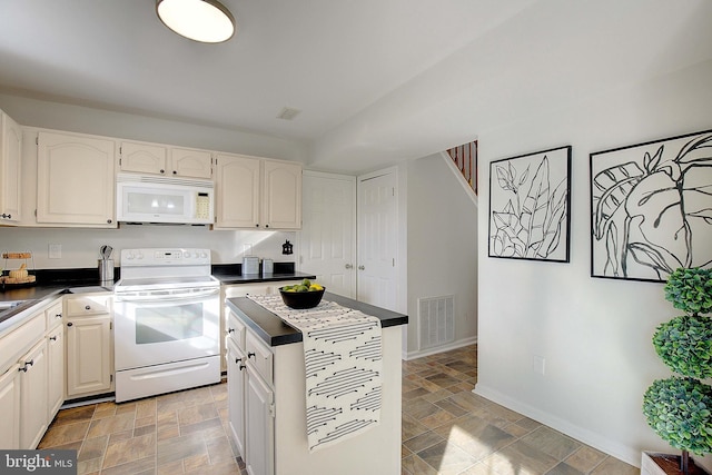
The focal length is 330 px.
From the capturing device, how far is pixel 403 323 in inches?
66.7

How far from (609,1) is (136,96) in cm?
330

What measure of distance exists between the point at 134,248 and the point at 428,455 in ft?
10.4

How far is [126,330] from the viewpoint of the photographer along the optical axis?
271 centimetres

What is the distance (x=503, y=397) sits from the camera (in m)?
2.72

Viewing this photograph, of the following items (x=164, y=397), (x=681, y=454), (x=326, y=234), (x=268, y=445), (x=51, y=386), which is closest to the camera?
(x=268, y=445)

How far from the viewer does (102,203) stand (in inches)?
115

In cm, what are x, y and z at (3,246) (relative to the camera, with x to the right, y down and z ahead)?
(-301, 8, 282)

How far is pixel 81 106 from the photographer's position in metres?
3.06

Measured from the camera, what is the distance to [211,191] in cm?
332

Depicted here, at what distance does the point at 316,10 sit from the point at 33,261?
10.6 feet

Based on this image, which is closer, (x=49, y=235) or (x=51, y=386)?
(x=51, y=386)

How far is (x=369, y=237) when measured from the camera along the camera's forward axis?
430cm

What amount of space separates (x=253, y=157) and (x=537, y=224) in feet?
9.28

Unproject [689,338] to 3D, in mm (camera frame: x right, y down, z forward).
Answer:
(1519, 462, 1503)

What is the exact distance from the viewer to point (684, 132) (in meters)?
1.79

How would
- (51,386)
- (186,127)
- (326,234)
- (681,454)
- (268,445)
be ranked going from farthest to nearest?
(326,234), (186,127), (51,386), (681,454), (268,445)

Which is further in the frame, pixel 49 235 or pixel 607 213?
pixel 49 235

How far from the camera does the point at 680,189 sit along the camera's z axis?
1.79m

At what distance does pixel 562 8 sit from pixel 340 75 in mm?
1416

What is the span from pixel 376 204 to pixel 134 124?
8.96ft

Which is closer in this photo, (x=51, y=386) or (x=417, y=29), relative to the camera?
(x=417, y=29)

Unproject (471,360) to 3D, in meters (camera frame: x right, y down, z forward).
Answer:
(1.29, 1.39, 3.70)
